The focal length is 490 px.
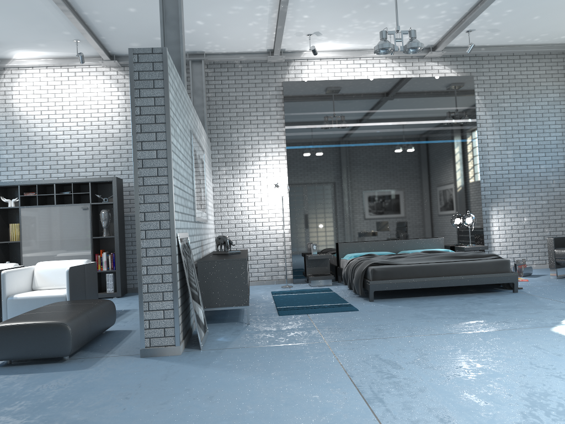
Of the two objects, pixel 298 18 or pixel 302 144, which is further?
pixel 302 144

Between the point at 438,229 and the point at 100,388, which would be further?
the point at 438,229

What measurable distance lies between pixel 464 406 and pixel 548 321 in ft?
7.96

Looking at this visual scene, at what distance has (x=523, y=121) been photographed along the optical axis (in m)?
8.88

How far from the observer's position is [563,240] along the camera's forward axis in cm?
745

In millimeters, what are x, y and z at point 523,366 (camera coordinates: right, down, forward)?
(1560, 1000, 3163)

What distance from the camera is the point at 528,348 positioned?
3.59 m

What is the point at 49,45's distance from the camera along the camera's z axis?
7640mm

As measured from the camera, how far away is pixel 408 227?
336 inches

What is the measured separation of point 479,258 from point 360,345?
3.25 m

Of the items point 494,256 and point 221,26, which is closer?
point 494,256

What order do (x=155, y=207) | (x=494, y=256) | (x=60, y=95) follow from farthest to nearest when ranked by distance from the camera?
(x=60, y=95), (x=494, y=256), (x=155, y=207)

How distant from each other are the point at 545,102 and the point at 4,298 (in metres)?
9.10

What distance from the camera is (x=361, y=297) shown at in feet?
21.2

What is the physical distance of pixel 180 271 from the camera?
417cm

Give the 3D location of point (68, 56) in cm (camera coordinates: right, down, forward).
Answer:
(-357, -258, 814)

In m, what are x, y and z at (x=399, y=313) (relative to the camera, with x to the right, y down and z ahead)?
(1.24, 1.08, 5.20)

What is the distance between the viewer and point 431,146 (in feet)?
28.2

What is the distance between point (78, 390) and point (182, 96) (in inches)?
115

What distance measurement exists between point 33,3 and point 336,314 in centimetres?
542

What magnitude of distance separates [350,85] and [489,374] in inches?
251

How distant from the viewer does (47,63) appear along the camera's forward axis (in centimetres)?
812

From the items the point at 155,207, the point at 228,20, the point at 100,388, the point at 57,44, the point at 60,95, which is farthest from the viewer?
the point at 60,95
